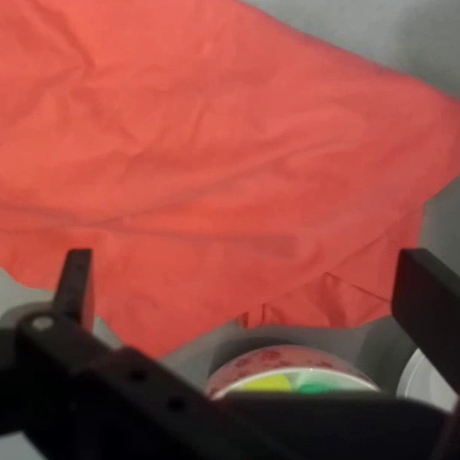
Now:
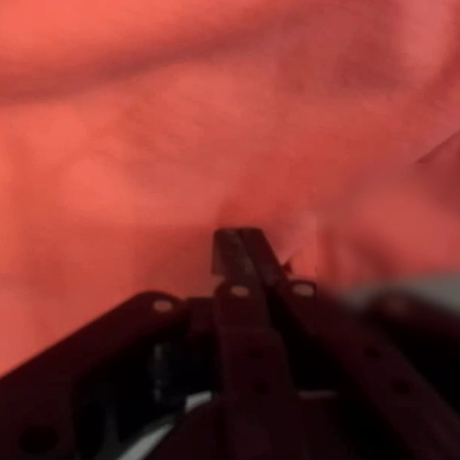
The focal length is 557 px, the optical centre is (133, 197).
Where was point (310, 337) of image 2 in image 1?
on the gripper
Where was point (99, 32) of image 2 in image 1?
[201, 228]
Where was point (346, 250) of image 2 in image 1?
[270, 310]
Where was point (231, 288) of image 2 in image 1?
on the gripper
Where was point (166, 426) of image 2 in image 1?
on the gripper
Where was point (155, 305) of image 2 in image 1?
on the gripper
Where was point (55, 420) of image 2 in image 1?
on the gripper
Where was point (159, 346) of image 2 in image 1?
on the gripper
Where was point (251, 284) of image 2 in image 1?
on the gripper
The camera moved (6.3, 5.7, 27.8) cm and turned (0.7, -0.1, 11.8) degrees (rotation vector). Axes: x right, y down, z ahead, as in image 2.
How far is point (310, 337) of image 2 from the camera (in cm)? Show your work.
Same point in image 1: it moves with the camera, so can't triangulate
Estimated depth ≈ 10.8 cm
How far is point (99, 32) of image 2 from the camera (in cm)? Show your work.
Same point in image 1: (201, 228)
Lens distortion: small
With the camera's turn undone = (201, 228) rotated by (-0.7, 0.1, -11.8) degrees = (208, 220)
Shift in y = 220 − 32 = 188 px
Pixels from centre = 220 − 197 = 23 px
Depth = (focal length × move down − pixels from centre × move ahead) / shift = (557 × 5.7 − 23 × 27.8) / 188 = (3174.9 − 639.4) / 188 = 2535.5 / 188 = 13.5 cm
